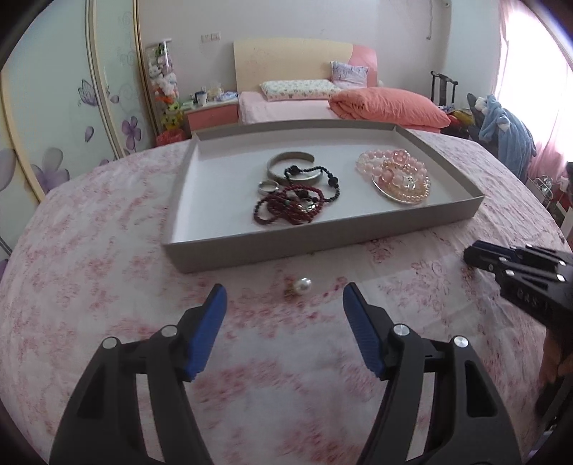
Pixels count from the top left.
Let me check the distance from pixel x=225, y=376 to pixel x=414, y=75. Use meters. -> About 3.181 meters
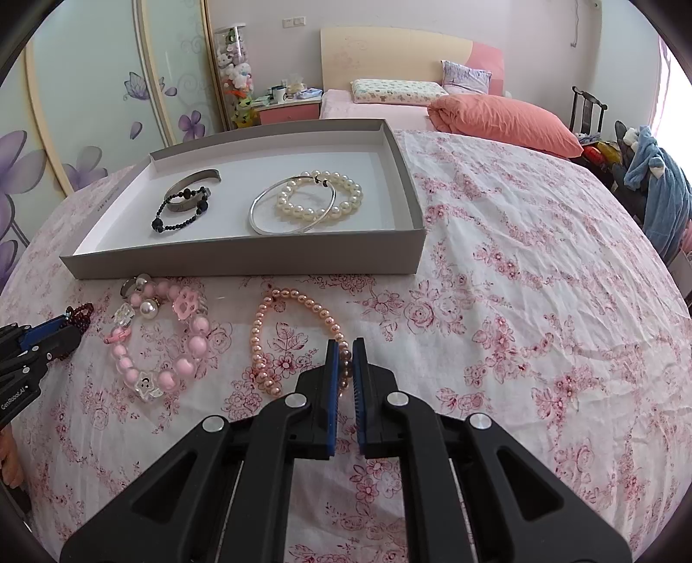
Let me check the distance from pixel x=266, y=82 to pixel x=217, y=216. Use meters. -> About 2.137 meters
